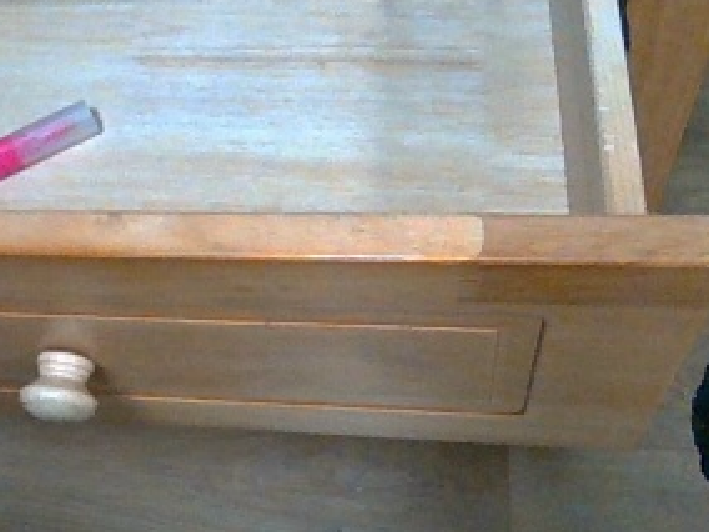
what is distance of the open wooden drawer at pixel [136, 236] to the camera 0.253 metres
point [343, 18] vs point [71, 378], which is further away Point [343, 18]
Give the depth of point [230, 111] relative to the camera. 0.403 metres
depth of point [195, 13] 0.428 metres
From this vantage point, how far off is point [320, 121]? 0.397 metres
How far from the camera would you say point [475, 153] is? 0.383 metres
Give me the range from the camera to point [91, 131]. 0.399 metres
